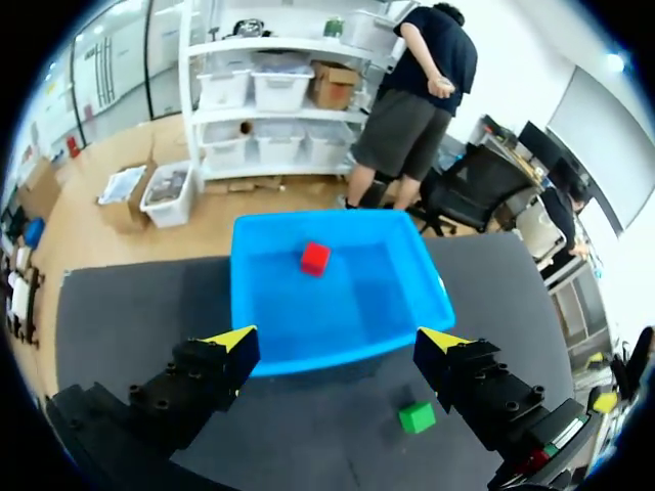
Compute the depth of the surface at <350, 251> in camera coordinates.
31.6cm
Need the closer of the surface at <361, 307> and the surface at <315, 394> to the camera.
the surface at <315, 394>
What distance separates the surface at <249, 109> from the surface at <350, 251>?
101.9cm
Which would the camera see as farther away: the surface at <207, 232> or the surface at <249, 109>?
the surface at <207, 232>
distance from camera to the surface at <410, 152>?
94.1cm
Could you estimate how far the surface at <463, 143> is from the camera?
181.0cm
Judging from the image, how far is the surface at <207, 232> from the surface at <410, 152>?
118.8cm
